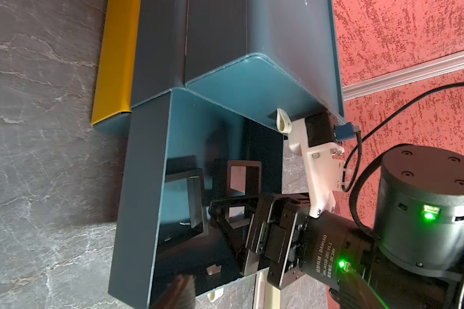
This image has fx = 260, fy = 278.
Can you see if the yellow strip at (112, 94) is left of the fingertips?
yes
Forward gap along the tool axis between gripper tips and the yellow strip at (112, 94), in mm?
182 millimeters more.
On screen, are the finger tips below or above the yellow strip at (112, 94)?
In the camera image, the finger tips are below the yellow strip at (112, 94).
